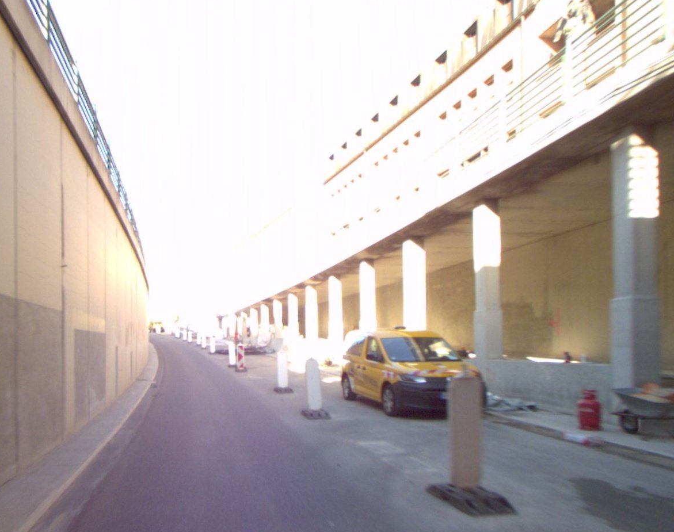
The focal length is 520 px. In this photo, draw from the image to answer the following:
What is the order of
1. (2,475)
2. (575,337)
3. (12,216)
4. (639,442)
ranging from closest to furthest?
(2,475), (12,216), (639,442), (575,337)

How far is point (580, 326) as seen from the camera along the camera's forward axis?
58.0 ft

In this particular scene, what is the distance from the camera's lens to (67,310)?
7.54 meters

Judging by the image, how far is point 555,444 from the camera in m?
8.78

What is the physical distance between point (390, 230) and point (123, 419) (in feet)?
34.9

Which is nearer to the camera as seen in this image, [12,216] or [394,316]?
[12,216]

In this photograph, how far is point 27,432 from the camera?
545 cm

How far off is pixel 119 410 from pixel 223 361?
1839 cm

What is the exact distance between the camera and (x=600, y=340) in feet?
55.4

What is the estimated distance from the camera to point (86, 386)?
8.62 m

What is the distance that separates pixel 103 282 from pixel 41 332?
4.86 m

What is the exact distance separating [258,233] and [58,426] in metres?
72.9

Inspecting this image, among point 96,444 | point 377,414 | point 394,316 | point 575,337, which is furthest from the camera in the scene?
point 394,316

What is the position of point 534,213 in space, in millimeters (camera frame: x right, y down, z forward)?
(4830, -1209, 15726)

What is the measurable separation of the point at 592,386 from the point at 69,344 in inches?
350

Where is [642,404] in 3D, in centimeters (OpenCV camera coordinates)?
(426, 210, 865)

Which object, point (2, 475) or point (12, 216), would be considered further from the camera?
point (12, 216)

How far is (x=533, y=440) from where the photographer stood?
882 cm

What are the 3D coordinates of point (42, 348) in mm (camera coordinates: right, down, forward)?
(-3891, 1043, 6169)

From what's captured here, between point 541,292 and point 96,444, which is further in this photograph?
point 541,292

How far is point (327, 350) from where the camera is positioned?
2584 centimetres

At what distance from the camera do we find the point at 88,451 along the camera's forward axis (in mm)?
6952

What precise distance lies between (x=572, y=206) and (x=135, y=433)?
12.0 meters
